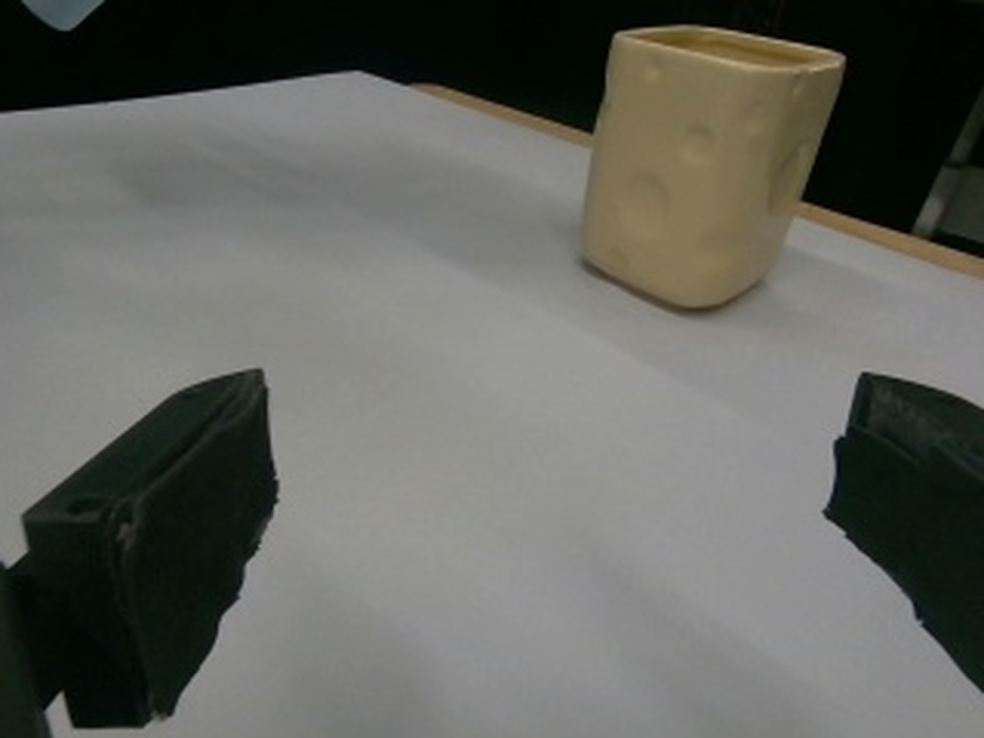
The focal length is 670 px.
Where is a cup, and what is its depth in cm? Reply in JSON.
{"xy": [711, 164], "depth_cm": 27.4}
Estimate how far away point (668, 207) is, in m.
0.29
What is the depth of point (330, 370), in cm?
25.9
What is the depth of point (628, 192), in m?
0.30
